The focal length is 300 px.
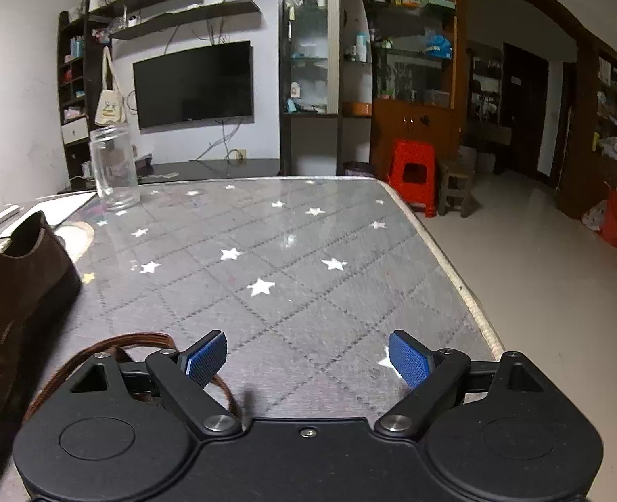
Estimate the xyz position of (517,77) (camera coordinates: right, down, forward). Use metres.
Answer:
(3.035, -2.553, 3.058)

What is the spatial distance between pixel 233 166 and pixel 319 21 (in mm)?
1208

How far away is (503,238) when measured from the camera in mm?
1875

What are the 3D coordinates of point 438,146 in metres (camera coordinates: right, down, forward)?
(1.021, -0.827, 2.130)

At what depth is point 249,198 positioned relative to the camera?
1.501 ft

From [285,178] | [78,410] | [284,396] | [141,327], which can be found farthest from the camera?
[285,178]

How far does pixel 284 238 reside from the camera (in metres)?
0.34

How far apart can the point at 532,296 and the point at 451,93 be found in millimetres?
1646

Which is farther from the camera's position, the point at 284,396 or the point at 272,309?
the point at 272,309

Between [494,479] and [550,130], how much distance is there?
5.03 meters

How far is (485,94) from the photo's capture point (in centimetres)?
328.2

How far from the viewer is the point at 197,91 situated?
6.585 feet

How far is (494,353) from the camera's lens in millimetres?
185

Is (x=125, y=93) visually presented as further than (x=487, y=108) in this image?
No

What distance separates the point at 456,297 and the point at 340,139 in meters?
1.95

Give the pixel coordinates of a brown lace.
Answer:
(119, 344)

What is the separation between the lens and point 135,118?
6.893 ft

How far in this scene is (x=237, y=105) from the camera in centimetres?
208.6
